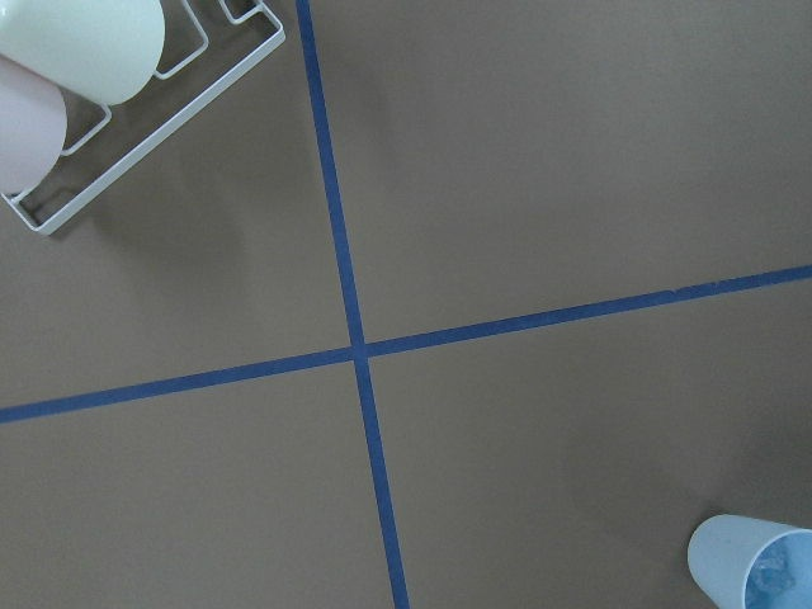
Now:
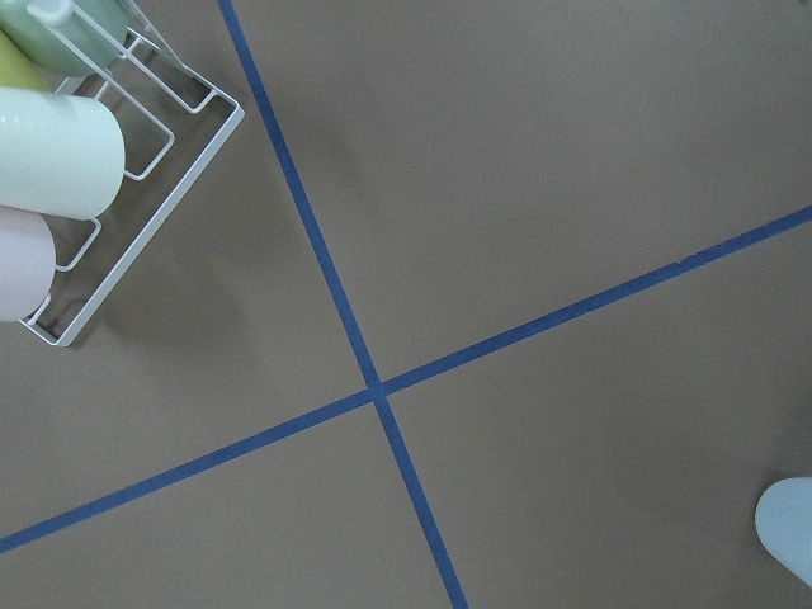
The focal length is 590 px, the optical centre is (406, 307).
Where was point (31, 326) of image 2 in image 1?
[14, 205]
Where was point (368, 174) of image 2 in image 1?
[398, 133]
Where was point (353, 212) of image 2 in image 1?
[375, 167]
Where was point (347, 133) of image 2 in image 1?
[386, 86]
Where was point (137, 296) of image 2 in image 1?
[133, 199]
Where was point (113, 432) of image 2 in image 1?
[80, 332]
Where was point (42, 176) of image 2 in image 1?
[72, 50]
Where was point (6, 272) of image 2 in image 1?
[11, 142]
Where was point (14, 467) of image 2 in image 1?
out of view
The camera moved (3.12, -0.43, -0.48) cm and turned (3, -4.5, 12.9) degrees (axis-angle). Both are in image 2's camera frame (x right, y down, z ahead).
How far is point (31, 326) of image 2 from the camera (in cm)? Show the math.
Match in image 1: (14, 205)
Lens distortion: small
With the camera's turn undone = (14, 205) rotated by (-3, 4.5, -12.9) degrees = (70, 321)
Shift in x = 70 - 31 = 39 px
Pixels from centre = 70 - 406 = -336 px
Depth = (focal length × move right - pixels from centre × move ahead) / shift = (590 × 3.12 - (-336) × (-0.48)) / 39 = (1840.8 - 161.28) / 39 = 1679.52 / 39 = 43.1 cm
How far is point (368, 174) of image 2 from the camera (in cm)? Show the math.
Match in image 1: (398, 133)
Lens distortion: small
With the camera's turn undone = (398, 133) rotated by (-3, 4.5, -12.9) degrees = (409, 167)
Shift in x = 409 - 368 = 41 px
Pixels from centre = 409 - 406 = 3 px
Depth = (focal length × move right - pixels from centre × move ahead) / shift = (590 × 3.12 - 3 × (-0.48)) / 41 = (1840.8 - (-1.44)) / 41 = 1842.24 / 41 = 44.9 cm
